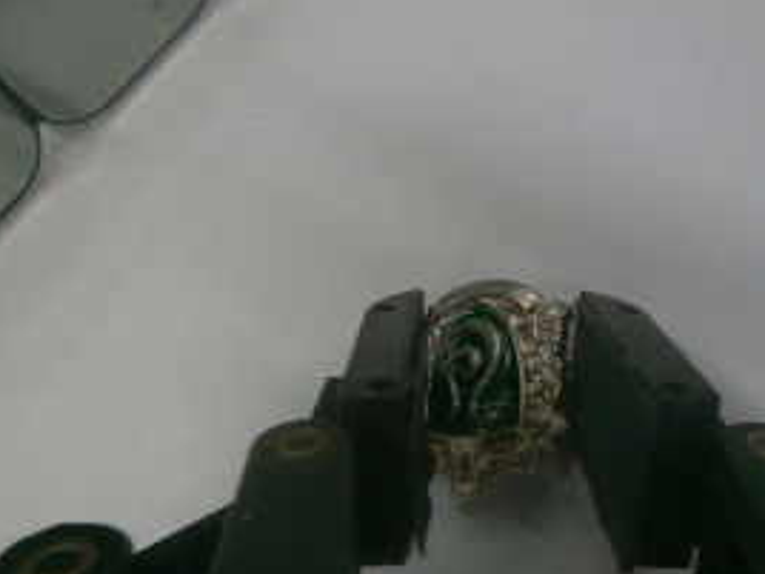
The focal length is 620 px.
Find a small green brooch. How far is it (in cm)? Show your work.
Location: (489, 381)
Edges: (486, 491), (503, 280)
Size in the image = sqrt((503 - 486)^2 + (491 - 280)^2) = 212 px
Physical size: about 3.2 cm
Depth = focal length * physical size / size in the image = 620 * 3.2 / 212 = 9.4 cm
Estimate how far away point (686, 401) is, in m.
0.068
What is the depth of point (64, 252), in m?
0.134
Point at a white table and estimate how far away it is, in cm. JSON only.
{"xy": [760, 144], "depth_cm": 13.3}
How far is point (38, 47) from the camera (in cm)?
15.5
